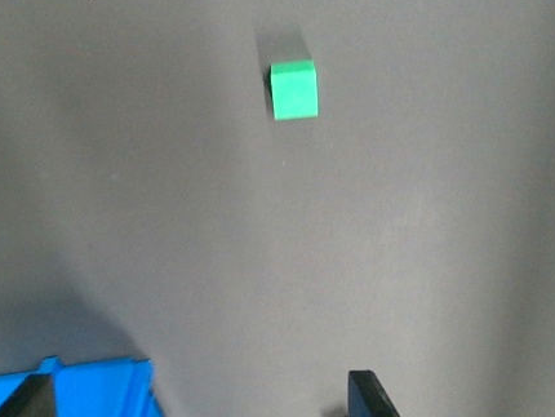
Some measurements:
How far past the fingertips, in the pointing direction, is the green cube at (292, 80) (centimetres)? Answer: 23.8 centimetres
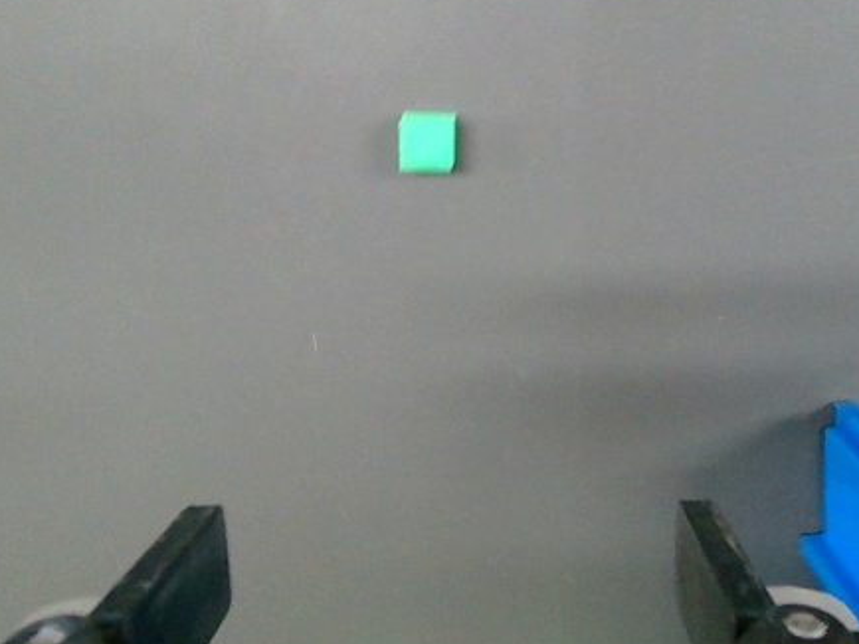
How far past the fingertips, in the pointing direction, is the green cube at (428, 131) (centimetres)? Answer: 36.2 centimetres
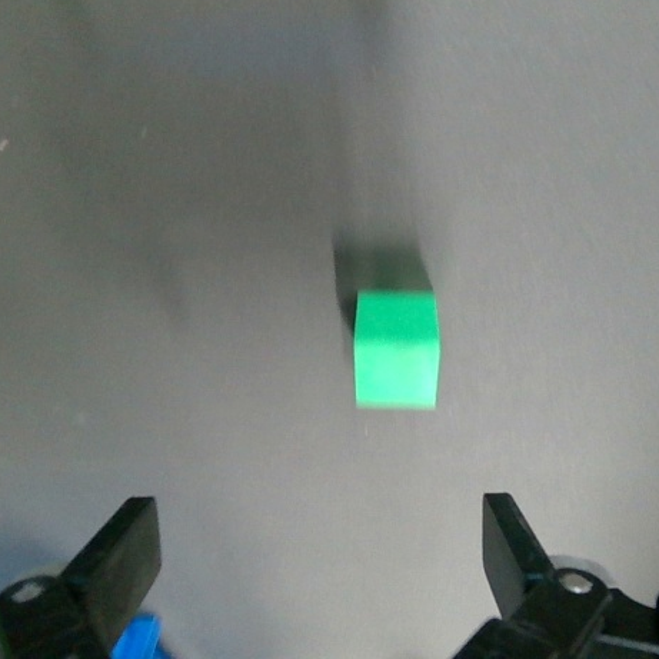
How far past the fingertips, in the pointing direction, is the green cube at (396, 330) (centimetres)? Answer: 6.8 centimetres
